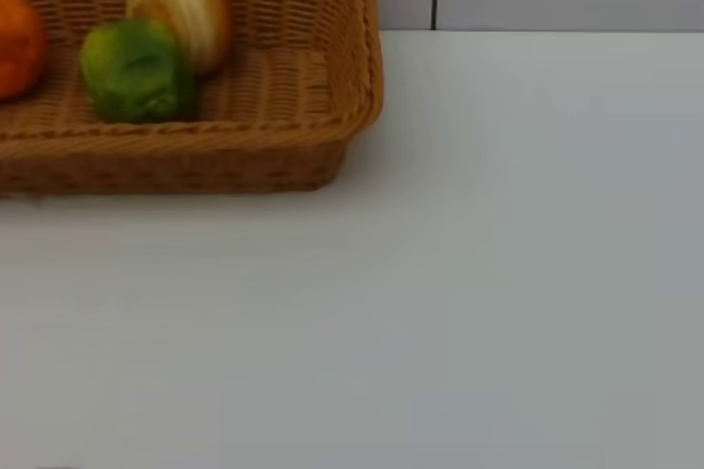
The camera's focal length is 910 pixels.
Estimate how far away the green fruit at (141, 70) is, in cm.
50.7
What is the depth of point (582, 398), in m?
0.455
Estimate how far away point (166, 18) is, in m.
0.564
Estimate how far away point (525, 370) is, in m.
0.467
